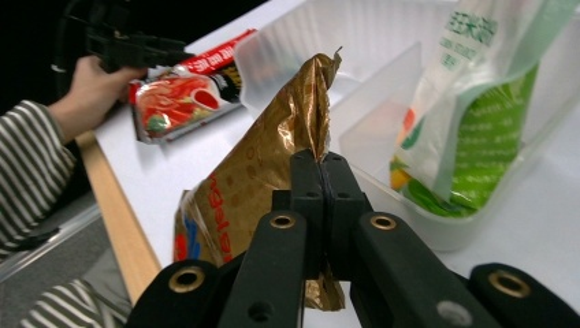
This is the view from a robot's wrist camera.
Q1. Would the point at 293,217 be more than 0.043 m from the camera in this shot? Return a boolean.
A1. true

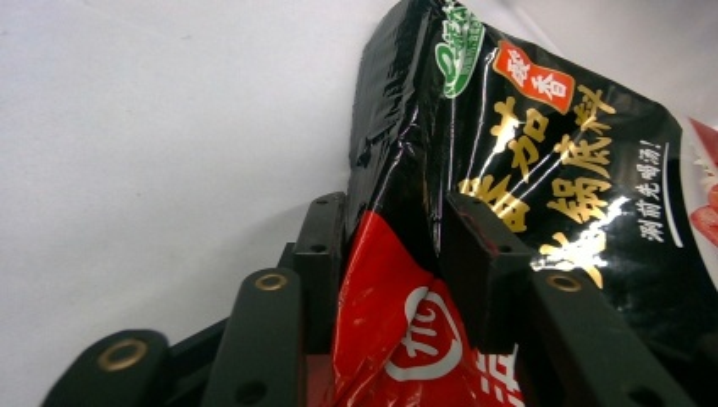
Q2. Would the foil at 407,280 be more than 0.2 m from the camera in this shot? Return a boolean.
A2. false

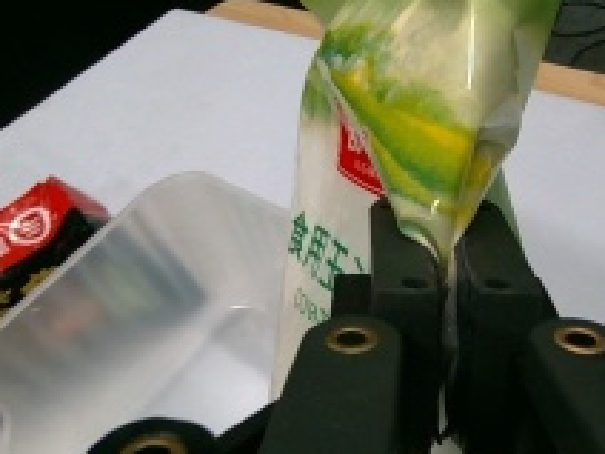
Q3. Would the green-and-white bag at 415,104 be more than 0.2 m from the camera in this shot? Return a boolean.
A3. false

